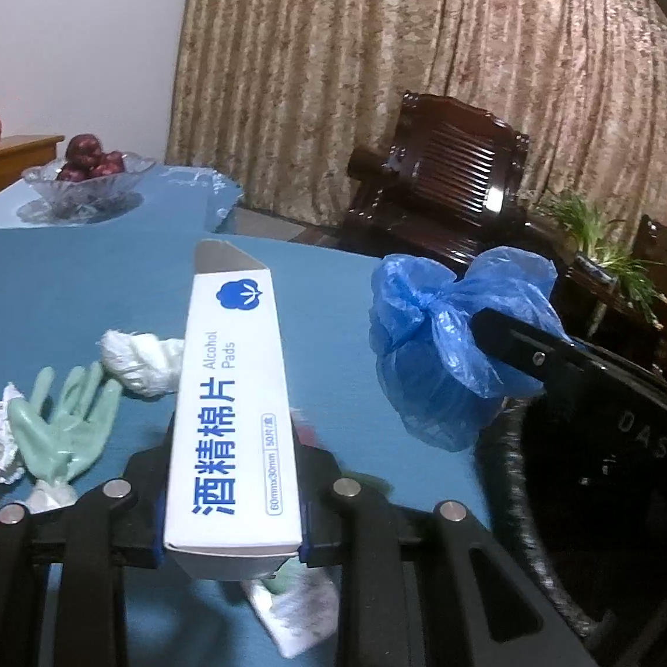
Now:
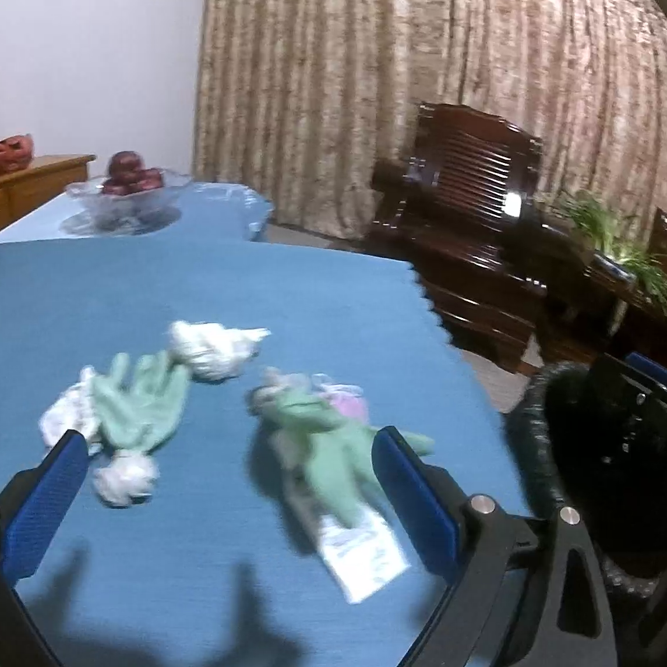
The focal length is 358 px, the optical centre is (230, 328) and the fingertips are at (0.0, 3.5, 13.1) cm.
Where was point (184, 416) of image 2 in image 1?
[111, 439]
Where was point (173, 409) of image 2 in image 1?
[100, 432]
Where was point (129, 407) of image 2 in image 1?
[46, 435]
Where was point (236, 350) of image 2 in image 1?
[172, 365]
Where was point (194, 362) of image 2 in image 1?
[127, 377]
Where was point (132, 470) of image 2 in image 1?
[48, 505]
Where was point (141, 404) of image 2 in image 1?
[65, 427]
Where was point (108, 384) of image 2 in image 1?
[25, 408]
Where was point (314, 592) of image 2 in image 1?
[244, 643]
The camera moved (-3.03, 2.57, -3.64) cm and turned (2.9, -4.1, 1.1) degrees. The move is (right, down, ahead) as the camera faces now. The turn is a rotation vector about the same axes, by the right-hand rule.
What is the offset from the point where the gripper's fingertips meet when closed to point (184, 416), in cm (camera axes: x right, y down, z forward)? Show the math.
In image 1: (111, 439)
Lens distortion: too large to triangulate
Depth: about 29.3 cm
Right of the camera: about -3.8 cm
Down from the camera: about 7.4 cm
From the fingertips = (right, down, depth) - fingertips = (-3.8, 7.4, 29.3) - (0.0, 3.5, 13.1) = (-3.8, 3.9, 16.2) cm
Between the fingers? no
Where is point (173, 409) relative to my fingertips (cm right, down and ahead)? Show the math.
In image 1: (100, 432)
Lens distortion: too large to triangulate
Depth: about 28.2 cm
Right of the camera: about -4.6 cm
Down from the camera: about 6.6 cm
From the fingertips = (right, down, depth) - fingertips = (-4.6, 6.6, 28.2) - (0.0, 3.5, 13.1) = (-4.6, 3.1, 15.1) cm
Between the fingers? no
